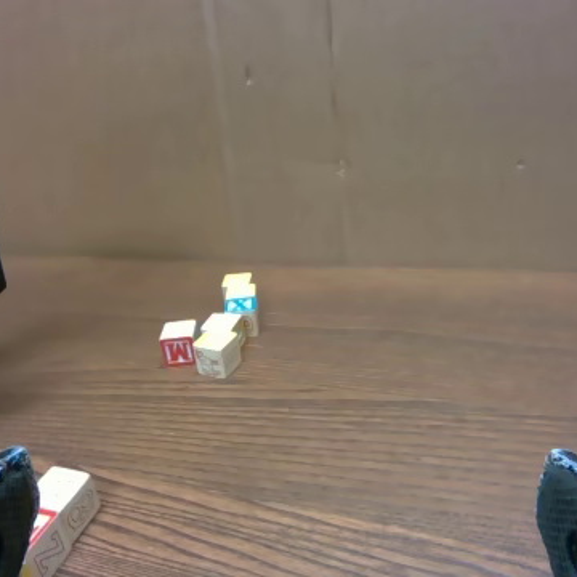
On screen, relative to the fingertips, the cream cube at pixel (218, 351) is higher.
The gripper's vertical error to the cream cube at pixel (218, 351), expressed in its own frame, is 16 cm down.
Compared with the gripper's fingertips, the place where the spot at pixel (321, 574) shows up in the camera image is lower.
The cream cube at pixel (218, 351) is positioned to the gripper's left.
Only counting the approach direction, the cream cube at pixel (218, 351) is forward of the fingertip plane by 31 cm.
